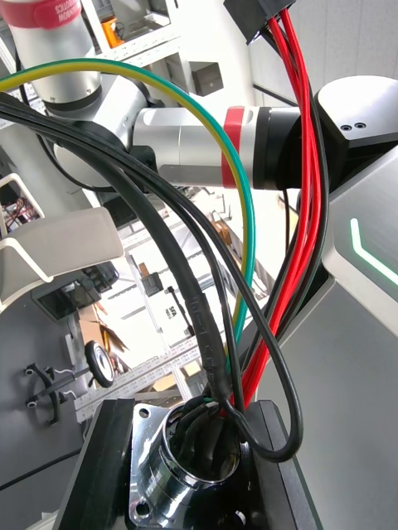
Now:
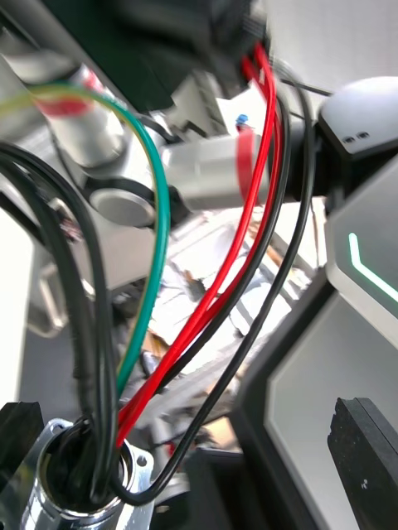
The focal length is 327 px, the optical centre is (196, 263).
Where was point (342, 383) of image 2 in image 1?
[333, 373]
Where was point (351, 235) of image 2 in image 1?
[353, 220]
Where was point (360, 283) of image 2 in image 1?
[361, 268]
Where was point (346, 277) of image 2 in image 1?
[345, 262]
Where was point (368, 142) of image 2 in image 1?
[366, 132]
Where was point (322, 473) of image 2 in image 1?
[306, 469]
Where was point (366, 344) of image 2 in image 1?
[363, 334]
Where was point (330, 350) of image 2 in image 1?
[320, 339]
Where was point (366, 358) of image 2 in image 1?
[362, 348]
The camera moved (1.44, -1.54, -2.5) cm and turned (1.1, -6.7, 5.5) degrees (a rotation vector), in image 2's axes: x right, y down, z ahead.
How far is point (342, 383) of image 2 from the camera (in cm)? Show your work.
Match in image 1: (333, 373)
Lens distortion: small
Without the rotation = (333, 373) rotated by (-1.1, 6.7, -5.5) degrees = (393, 370)
Disparity in x = 393 - 342 = 51 px
Pixels from centre = 393 - 196 = 197 px
Depth = (focal length * move right - pixels from centre * move ahead) / disparity = (327 * 1.44 - 197 * (-2.5)) / 51 = (470.88 - (-492.5)) / 51 = 963.38 / 51 = 18.9 cm
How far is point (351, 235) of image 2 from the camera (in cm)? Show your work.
Match in image 1: (353, 220)
Lens distortion: small
Without the rotation = (353, 220) rotated by (-1.1, 6.7, -5.5) degrees = (397, 206)
Disparity in x = 397 - 351 = 46 px
Pixels from centre = 397 - 196 = 201 px
Depth = (focal length * move right - pixels from centre * move ahead) / disparity = (327 * 1.44 - 201 * (-2.5)) / 46 = (470.88 - (-502.5)) / 46 = 973.38 / 46 = 21.2 cm
